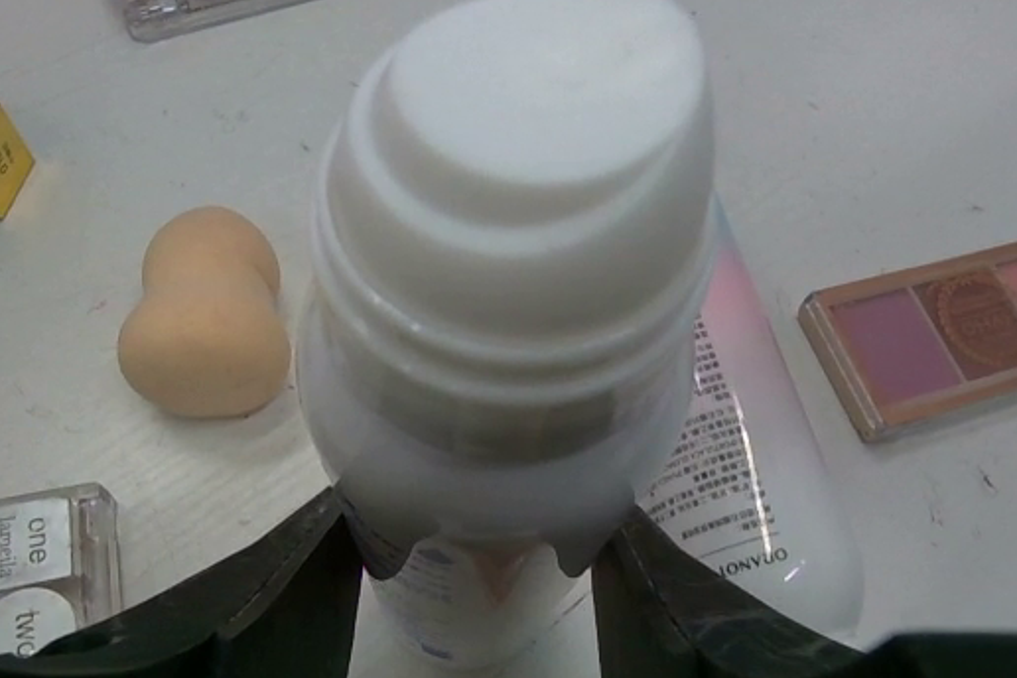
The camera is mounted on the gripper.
Q: To crop this photo so the peach egg-shaped sponge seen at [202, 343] stays in but the palette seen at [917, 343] is cut off, which side should I trim from, left or right?
A: right
Q: Does nudging the peach egg-shaped sponge toward the right edge of the picture mean closing in on the palette sideways?
A: yes
